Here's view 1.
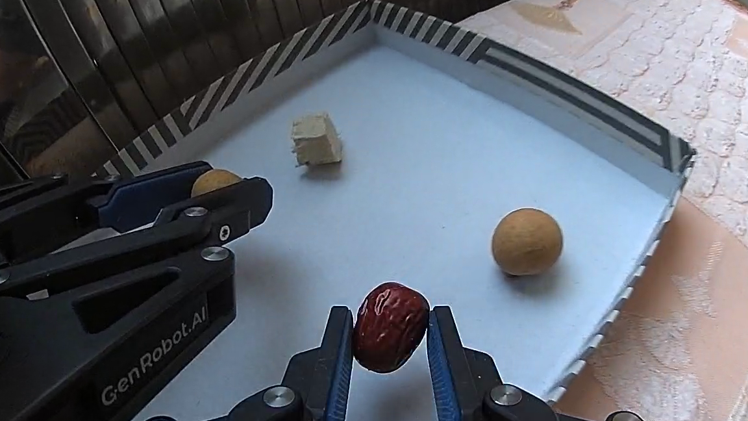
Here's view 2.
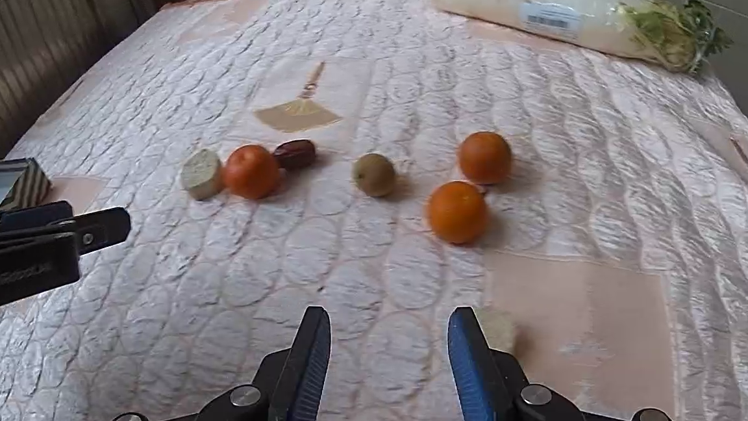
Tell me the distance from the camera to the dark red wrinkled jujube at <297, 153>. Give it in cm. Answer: 25.2 centimeters
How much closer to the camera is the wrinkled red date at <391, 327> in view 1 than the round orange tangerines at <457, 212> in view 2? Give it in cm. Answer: 8.4 centimeters
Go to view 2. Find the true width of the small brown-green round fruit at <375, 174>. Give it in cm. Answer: 2.6 centimeters
